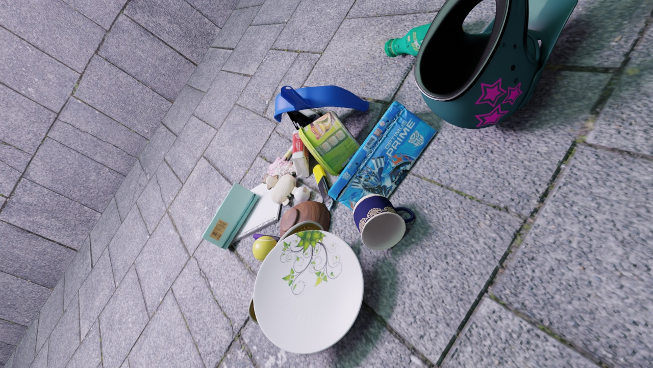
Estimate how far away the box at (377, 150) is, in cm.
100.5
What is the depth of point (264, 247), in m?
1.13
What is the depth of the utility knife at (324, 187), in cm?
115.1
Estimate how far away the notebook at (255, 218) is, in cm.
137.3
